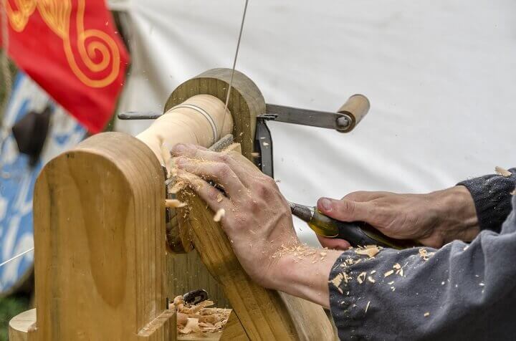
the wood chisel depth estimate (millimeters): 1052
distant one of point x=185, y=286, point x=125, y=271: point x=185, y=286
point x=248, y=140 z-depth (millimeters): 1082
